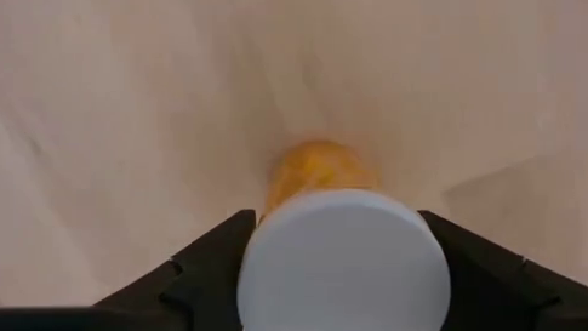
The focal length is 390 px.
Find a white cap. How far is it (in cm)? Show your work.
Location: (343, 290)
Edges: (239, 281), (449, 281)
Size in pixels = 449 - 239 = 210 px
True size ~ 4.1 cm
Distance from the camera = focal length * true size / size in pixels = 390 * 4.1 / 210 = 7.6 cm
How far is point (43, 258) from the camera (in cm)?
15.0
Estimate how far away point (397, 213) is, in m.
0.075
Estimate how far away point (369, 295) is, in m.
0.078
